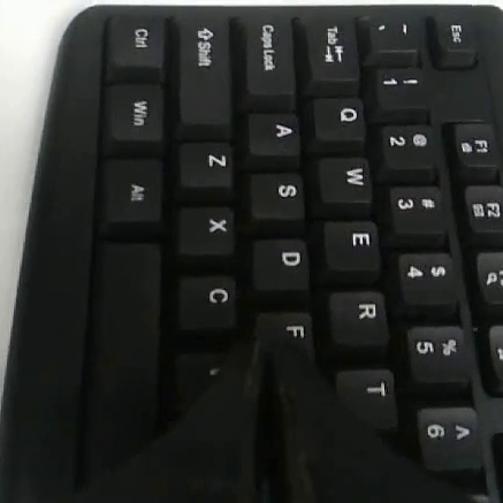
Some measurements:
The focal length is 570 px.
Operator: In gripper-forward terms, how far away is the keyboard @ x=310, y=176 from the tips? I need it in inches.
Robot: Around 2.1 in forward.
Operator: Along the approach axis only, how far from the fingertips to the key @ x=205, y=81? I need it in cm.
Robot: 6.9 cm or so.
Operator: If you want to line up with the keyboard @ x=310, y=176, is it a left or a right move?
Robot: Confirmed: right.
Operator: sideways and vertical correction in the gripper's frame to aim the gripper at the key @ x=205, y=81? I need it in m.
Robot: The gripper should go 0.016 m left and 0.062 m up.
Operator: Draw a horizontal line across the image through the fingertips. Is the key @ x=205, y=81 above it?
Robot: Yes.
